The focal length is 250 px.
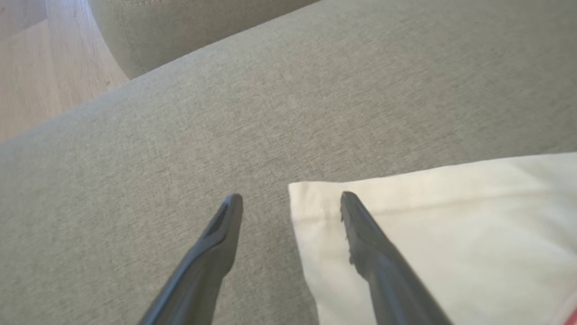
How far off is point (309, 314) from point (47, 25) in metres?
1.06

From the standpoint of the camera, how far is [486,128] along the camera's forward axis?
0.414 feet

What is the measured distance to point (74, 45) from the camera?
0.69 m

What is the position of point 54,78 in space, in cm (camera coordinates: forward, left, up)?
(65.4, 62.3, 22.5)

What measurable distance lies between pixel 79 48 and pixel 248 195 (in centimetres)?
85.1

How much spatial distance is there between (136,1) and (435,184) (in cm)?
31.1

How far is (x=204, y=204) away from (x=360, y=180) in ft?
0.26

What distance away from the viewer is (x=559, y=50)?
141 mm

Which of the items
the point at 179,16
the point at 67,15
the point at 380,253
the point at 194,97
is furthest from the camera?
the point at 67,15

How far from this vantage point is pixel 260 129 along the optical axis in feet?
0.47

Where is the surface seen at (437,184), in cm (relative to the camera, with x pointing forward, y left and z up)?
(11.6, -7.0, -1.1)

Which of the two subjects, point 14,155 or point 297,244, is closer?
point 297,244

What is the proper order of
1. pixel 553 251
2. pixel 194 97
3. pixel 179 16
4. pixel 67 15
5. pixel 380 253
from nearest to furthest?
1. pixel 380 253
2. pixel 553 251
3. pixel 194 97
4. pixel 179 16
5. pixel 67 15

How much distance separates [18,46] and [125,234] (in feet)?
3.21

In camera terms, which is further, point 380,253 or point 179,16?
point 179,16

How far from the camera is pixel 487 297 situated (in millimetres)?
97

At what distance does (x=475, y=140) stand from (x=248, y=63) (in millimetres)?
140

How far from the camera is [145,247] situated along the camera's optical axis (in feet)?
0.40

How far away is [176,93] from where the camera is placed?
16.5cm

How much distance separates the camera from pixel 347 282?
100 mm

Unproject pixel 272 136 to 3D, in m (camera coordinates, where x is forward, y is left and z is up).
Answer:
(0.139, 0.009, 0.014)

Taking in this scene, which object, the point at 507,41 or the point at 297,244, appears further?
the point at 507,41

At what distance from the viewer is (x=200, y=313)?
0.06 meters
